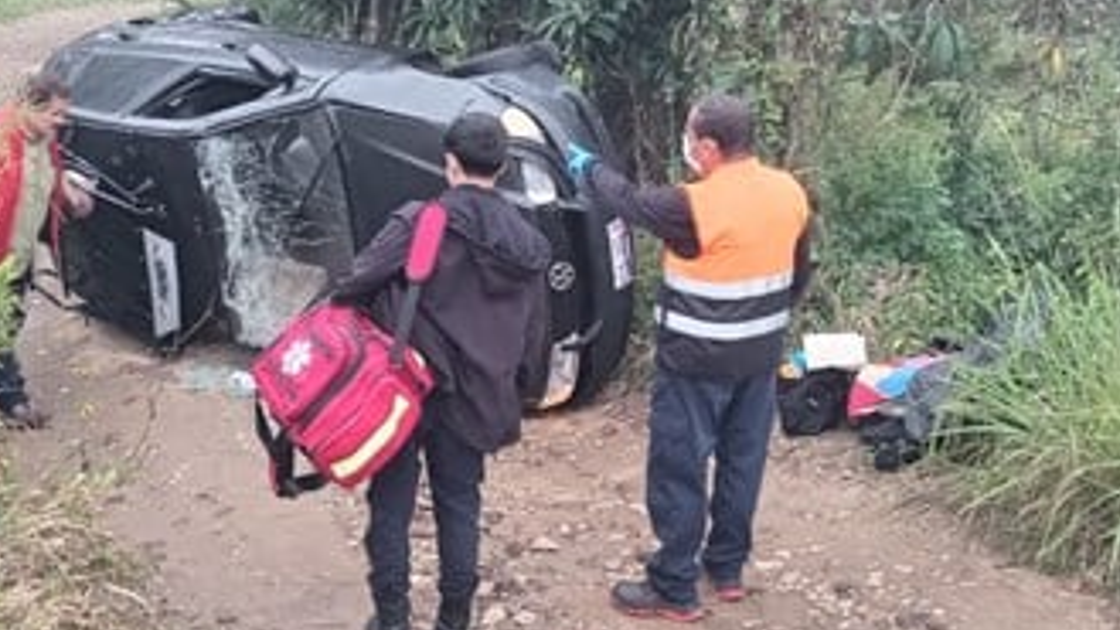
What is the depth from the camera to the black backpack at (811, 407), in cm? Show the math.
Edge pixels: (777, 403), (848, 403)
True size parallel to the image plane ~ 27.6 cm
Apparent size = 848 - 777 = 71 px
Focal length ~ 1680 px
Depth = focal length * true size / apparent size = 1680 * 27.6 / 71 = 653.1 cm
